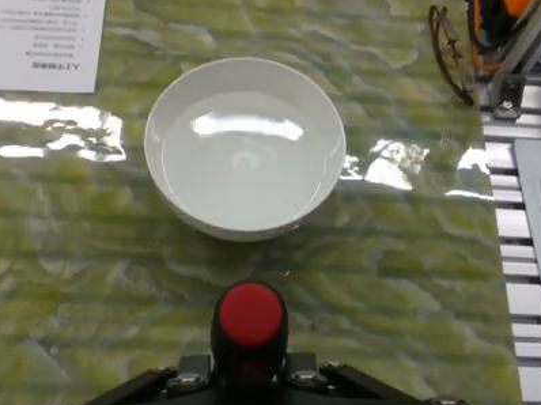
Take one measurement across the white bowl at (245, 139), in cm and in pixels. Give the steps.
Real size ≈ 17.5 cm
Edge pixels: (177, 80), (309, 211)
Size in pixels = √((309 - 177)² + (211 - 80)²) = 186 px
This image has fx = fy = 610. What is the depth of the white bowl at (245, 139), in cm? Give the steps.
Depth = focal length × real size / size in pixels = 610 × 17.5 / 186 = 57.4 cm
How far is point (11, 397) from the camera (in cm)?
51.9
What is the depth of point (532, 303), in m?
0.594
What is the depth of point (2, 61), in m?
0.667
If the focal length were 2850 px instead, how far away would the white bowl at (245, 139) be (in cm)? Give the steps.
Depth = focal length × real size / size in pixels = 2850 × 17.5 / 186 = 268.1 cm
